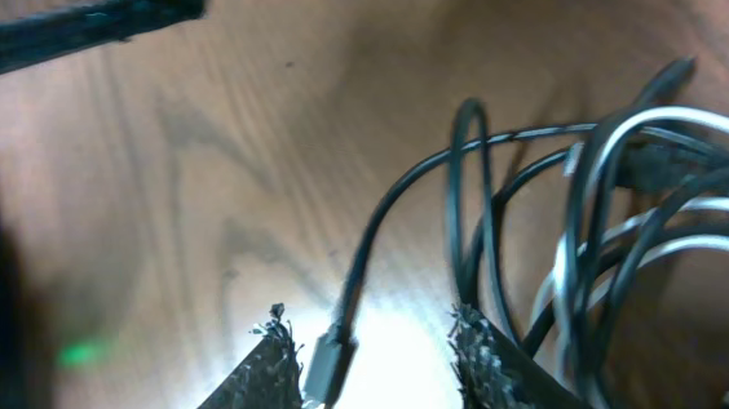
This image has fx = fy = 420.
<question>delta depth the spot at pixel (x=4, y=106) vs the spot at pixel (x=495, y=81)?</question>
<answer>Along the optical axis, the spot at pixel (x=4, y=106) is offset behind the spot at pixel (x=495, y=81) by 6.1 inches.</answer>
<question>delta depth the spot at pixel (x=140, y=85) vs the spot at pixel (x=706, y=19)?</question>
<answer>Along the optical axis, the spot at pixel (x=140, y=85) is offset behind the spot at pixel (x=706, y=19) by 4.8 inches.</answer>
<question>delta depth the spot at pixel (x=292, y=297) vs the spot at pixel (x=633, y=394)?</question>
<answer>Along the optical axis, the spot at pixel (x=292, y=297) is offset behind the spot at pixel (x=633, y=394) by 2.3 inches.</answer>
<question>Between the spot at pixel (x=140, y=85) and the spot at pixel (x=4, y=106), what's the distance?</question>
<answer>The distance separating the spot at pixel (x=140, y=85) and the spot at pixel (x=4, y=106) is roughly 6.2 inches.</answer>
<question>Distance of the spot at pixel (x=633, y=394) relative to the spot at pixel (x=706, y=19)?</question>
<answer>The estimated distance from the spot at pixel (x=633, y=394) to the spot at pixel (x=706, y=19) is 6.0 inches.</answer>
